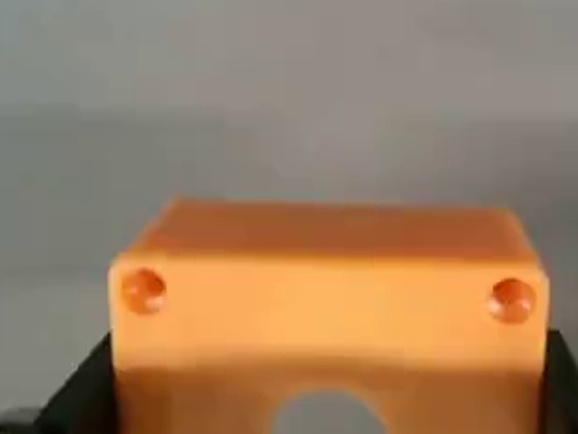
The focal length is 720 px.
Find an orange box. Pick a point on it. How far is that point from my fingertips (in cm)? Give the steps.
Where the fingertips would meet: pixel (339, 347), depth: about 15.6 cm
Orange box: pixel (249, 306), depth: about 12.4 cm
Forward = object depth - fingertip depth = 12.4 - 15.6 = -3.2 cm
Right of the fingertips: about -1.4 cm
Down from the fingertips: about -1.7 cm
Total distance = sqrt(forward^2 + right^2 + down^2) = sqrt((-3.2)^2 + (-1.4)^2 + (-1.7)^2) = 3.9 cm
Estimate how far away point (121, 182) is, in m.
0.323
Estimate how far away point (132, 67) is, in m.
0.313
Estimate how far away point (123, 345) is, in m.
0.126
